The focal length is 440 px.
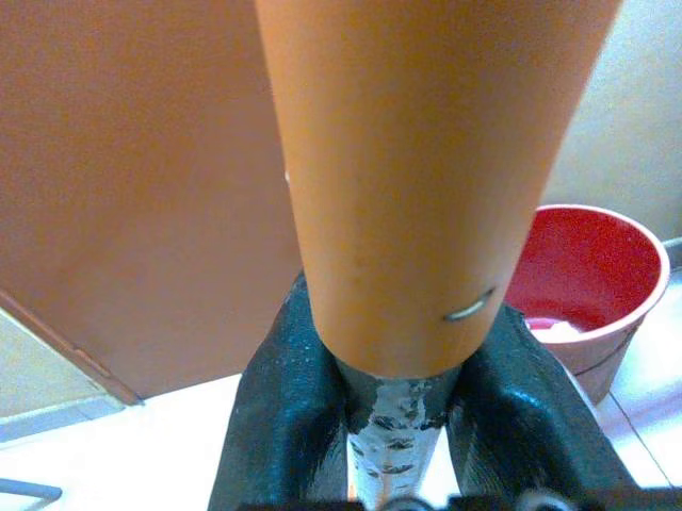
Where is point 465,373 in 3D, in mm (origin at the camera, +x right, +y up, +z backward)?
(18, -18, -66)

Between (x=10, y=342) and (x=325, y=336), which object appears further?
(x=10, y=342)

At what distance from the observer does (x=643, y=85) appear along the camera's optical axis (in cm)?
64.5

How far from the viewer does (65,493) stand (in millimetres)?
883

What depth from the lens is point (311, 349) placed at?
6.5 centimetres

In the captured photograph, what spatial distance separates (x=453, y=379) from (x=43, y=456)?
119.3 centimetres

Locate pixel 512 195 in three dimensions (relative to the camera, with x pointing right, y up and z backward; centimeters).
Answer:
(2.0, 0.7, -5.1)

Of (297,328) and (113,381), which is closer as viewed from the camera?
(297,328)

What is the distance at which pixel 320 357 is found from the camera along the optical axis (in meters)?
0.064

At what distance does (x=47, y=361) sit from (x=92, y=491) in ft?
0.916

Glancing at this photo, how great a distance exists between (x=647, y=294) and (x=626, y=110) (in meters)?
0.290

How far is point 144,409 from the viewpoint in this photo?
97.4 centimetres

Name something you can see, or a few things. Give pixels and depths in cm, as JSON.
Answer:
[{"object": "orange broom handle", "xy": [426, 181], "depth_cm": 4.8}]

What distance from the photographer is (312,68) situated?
45mm

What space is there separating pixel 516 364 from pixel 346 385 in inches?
1.00

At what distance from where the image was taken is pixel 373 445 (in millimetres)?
79

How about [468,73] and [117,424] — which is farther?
[117,424]

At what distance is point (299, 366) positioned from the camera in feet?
0.204
